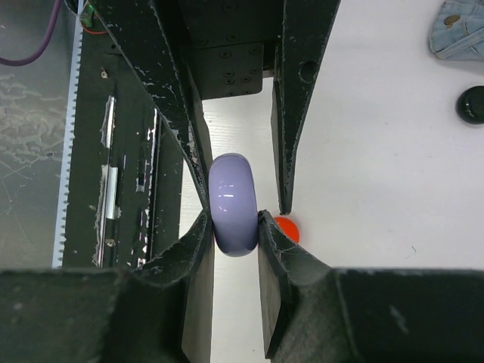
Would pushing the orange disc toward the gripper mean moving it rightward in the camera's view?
no

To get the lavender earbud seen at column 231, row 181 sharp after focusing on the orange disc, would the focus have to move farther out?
no

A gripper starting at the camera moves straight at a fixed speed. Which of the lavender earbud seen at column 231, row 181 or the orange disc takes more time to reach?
the orange disc

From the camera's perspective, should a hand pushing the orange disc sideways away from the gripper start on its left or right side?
left

